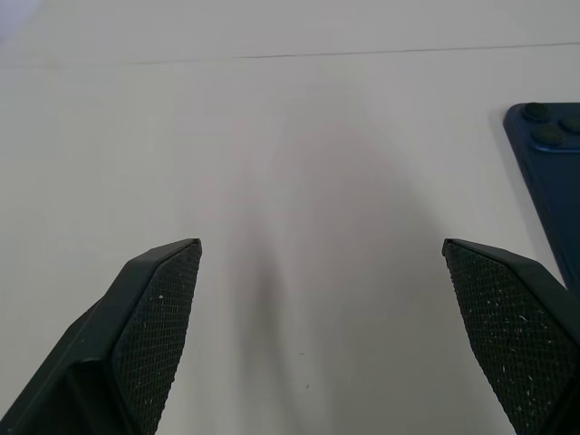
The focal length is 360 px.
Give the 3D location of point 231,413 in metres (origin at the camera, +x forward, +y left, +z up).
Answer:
(0.125, 0.020, -0.069)

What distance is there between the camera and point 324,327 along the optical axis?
13.8 cm

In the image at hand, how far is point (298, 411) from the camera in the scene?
4.87 inches

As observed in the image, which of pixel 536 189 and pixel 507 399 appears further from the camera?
pixel 536 189

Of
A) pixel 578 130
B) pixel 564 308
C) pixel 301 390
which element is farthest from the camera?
pixel 578 130

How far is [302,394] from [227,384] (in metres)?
0.03

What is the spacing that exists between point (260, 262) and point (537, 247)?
0.12 meters

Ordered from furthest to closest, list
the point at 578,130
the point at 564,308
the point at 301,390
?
the point at 578,130 → the point at 301,390 → the point at 564,308

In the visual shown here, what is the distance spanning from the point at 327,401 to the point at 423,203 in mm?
98

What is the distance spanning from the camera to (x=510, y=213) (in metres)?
0.17

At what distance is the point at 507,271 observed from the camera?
7.3 cm

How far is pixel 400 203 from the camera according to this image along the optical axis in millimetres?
168

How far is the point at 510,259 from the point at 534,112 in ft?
0.50

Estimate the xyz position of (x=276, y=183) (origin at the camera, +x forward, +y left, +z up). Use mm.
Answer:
(180, 7, 18)

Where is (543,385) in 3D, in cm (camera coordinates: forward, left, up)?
(6.1, -4.4, -2.9)

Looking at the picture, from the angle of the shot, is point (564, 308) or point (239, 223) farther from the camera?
point (239, 223)

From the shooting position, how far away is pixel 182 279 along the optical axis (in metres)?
0.09

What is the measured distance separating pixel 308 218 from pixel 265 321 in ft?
0.17

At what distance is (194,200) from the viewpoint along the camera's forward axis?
17.7 centimetres

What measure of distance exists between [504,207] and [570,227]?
0.087 ft

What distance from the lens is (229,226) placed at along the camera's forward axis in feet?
0.55

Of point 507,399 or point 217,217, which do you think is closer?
point 507,399

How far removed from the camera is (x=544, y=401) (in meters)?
0.06
